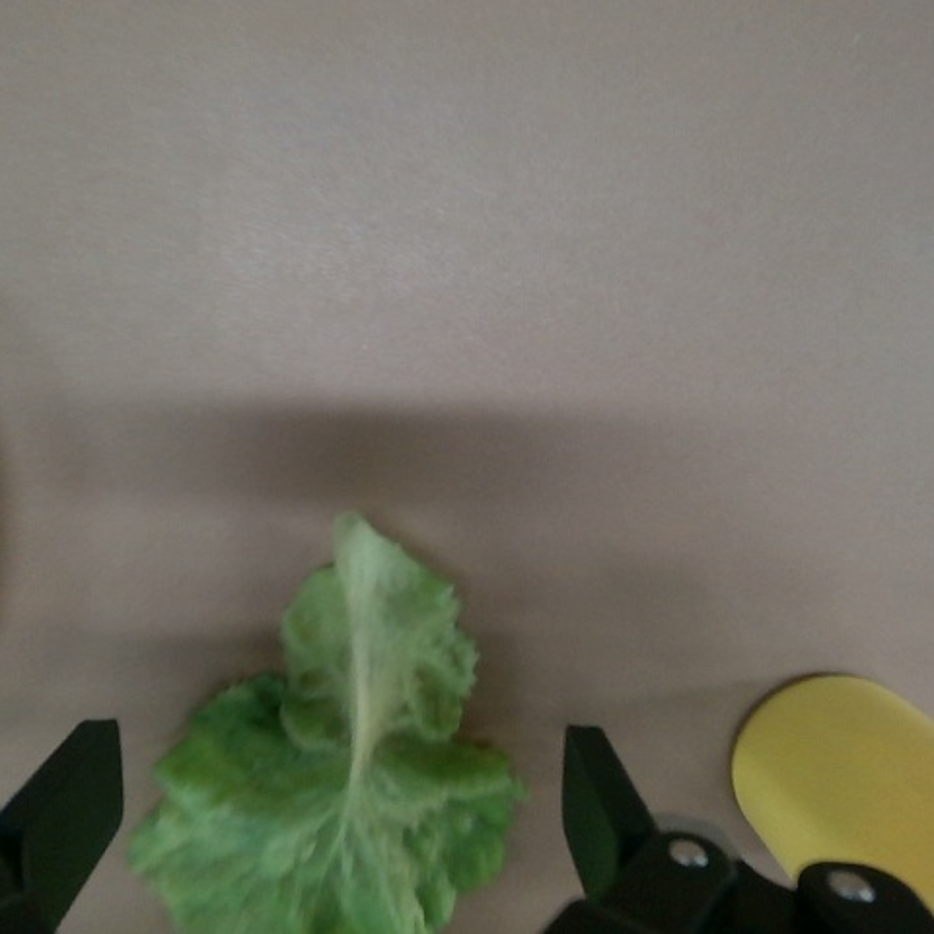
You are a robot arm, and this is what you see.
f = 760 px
The tool-frame vertical offset from the gripper line to the lettuce leaf located at 323,808 comes out to 5cm down.
Along where the gripper points, the separation between its tips and the lettuce leaf located at 323,808 is 6cm.
